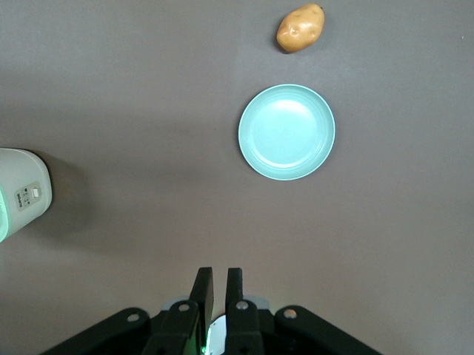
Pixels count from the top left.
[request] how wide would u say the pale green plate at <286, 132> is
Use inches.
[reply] Maybe 7.9 inches.
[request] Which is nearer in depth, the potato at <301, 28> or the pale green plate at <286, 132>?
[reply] The potato is nearer the lens.
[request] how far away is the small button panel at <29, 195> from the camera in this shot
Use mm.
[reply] Roughly 558 millimetres from the viewpoint.
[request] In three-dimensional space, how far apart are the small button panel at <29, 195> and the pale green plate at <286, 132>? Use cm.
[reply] Approximately 53.1 centimetres.
